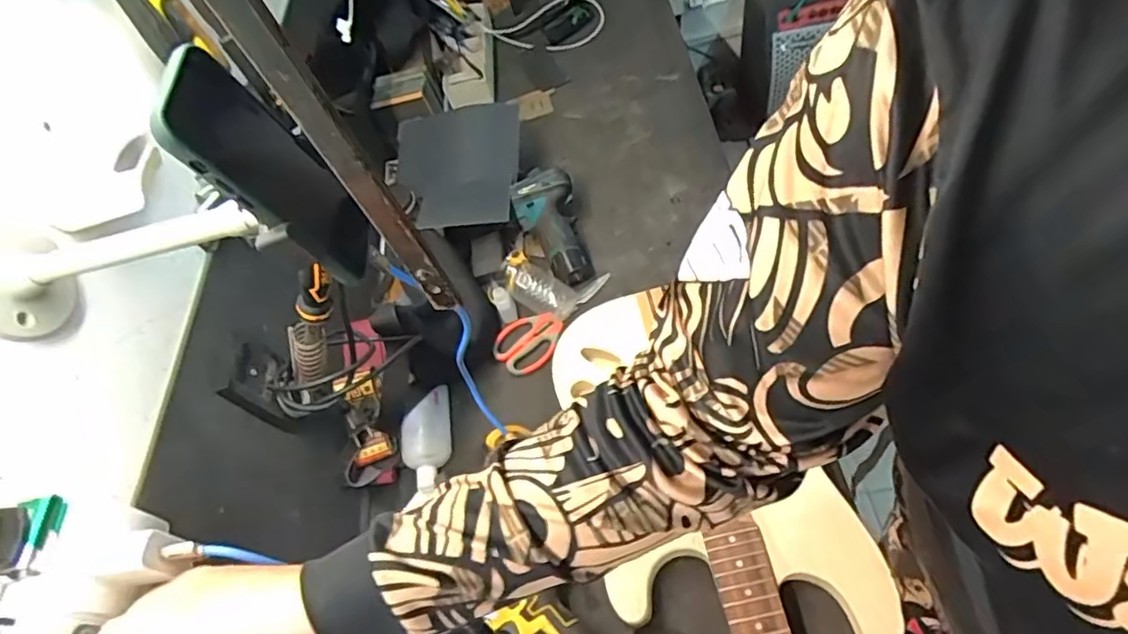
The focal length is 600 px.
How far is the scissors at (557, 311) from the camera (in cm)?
86.8
